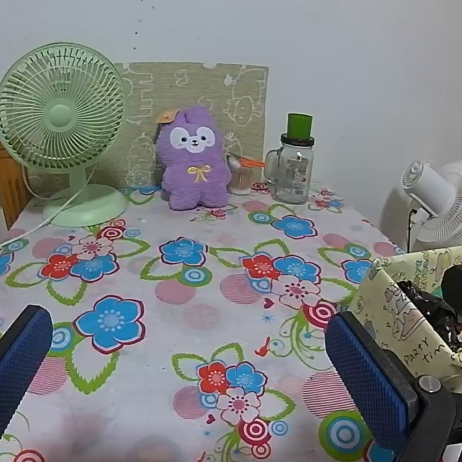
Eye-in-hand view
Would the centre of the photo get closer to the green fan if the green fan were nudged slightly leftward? No.
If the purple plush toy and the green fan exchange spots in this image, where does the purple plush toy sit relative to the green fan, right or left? Left.
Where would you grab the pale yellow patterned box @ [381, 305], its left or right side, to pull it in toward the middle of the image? Left.
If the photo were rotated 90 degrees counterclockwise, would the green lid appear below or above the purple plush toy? Above.
